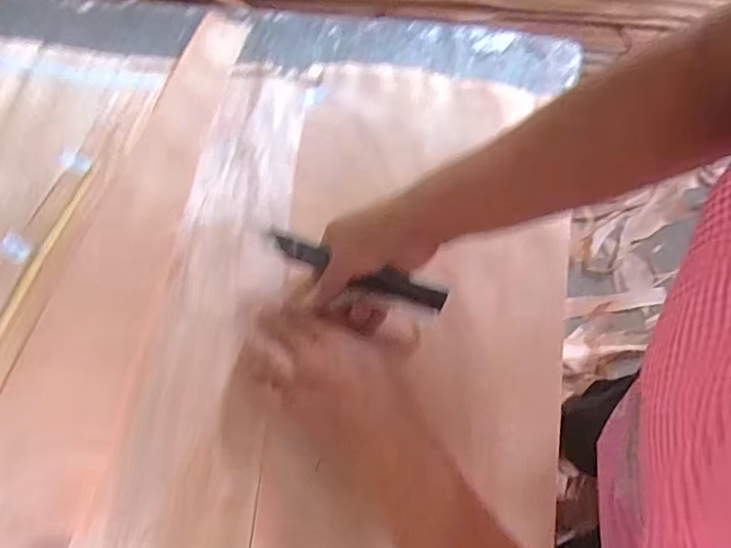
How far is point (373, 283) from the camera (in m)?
0.426
